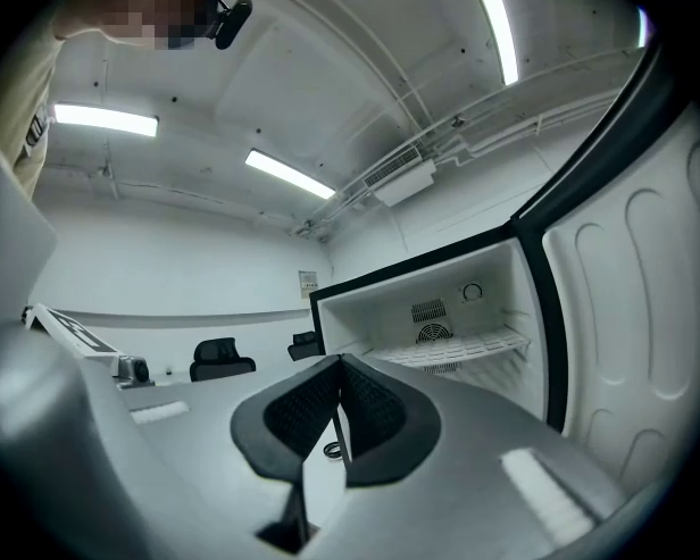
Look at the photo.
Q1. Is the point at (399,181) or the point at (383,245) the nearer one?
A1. The point at (399,181).

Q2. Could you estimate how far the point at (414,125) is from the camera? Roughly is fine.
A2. 1.8 m.

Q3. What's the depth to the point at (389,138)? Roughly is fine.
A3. 2.1 m.

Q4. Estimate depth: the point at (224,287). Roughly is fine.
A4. 2.3 m.

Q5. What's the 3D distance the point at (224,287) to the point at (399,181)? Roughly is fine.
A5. 3.1 m.

